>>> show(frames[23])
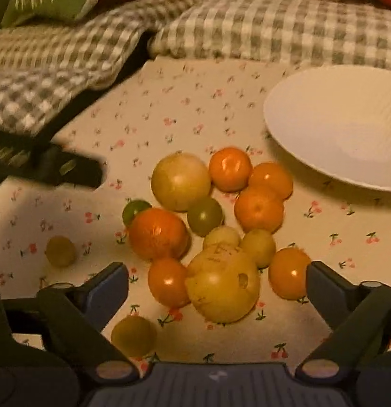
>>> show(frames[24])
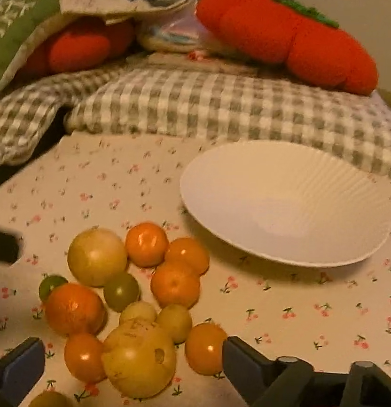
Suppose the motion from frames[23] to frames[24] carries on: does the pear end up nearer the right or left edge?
left

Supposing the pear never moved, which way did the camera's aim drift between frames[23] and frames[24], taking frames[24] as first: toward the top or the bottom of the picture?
the bottom

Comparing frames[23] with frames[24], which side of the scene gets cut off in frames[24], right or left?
left

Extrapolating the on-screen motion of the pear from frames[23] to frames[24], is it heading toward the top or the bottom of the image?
the bottom

